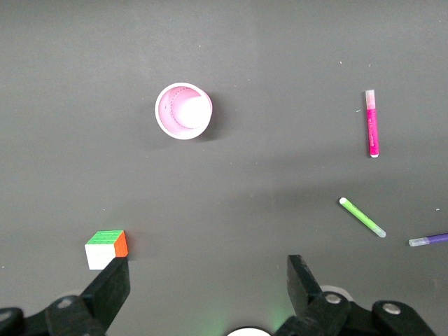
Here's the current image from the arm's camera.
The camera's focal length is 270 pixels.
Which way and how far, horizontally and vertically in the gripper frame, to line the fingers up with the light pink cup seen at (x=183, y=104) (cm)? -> 7.2 to the left, then 15.7 up
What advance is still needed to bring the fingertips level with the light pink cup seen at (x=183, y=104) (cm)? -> 36.7
